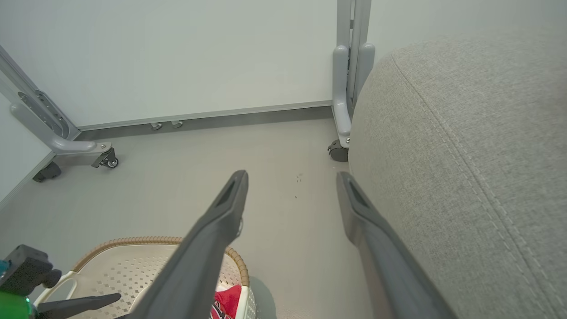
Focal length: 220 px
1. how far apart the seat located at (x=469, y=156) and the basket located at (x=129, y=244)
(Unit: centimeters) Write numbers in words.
forty-seven centimetres
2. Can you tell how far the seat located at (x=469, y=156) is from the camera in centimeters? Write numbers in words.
seventeen centimetres
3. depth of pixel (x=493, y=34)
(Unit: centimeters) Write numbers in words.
twenty-five centimetres
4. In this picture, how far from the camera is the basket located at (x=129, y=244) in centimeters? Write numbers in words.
thirty-seven centimetres
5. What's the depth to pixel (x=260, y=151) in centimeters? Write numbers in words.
seventy centimetres
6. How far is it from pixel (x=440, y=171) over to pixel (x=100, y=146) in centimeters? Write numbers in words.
ninety-one centimetres
